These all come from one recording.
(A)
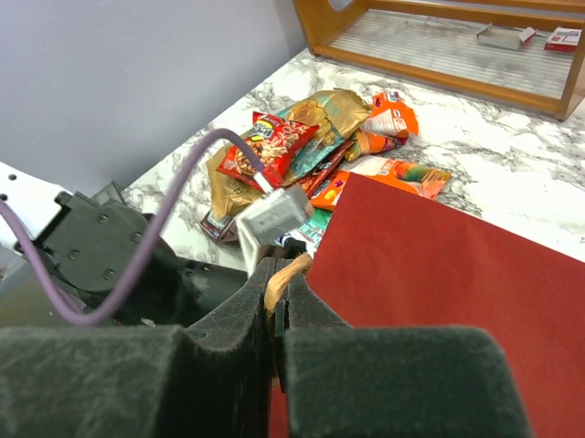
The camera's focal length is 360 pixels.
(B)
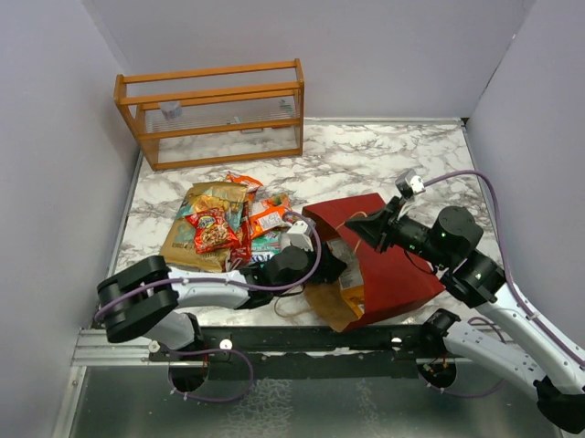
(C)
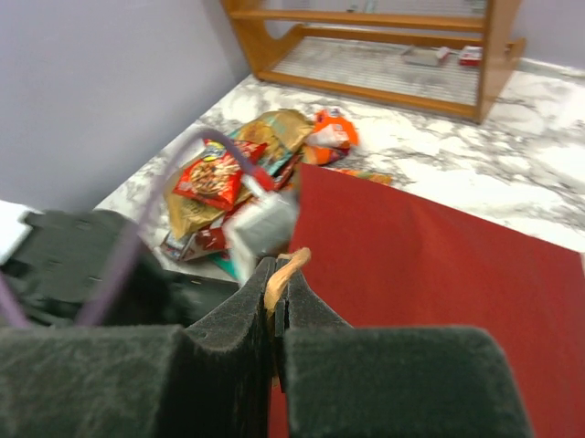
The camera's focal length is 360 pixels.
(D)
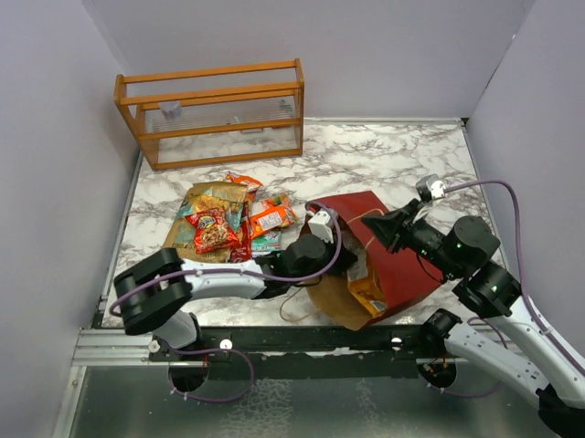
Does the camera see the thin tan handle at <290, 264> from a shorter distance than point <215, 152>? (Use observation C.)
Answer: yes
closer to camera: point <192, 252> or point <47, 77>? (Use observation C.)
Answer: point <192, 252>
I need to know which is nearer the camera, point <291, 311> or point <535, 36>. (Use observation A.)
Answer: point <291, 311>
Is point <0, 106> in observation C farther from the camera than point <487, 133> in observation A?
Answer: yes
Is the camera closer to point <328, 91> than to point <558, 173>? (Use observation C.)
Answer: no
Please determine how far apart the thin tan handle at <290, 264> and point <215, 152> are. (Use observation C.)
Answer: 45 cm
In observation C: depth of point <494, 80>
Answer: 52 cm
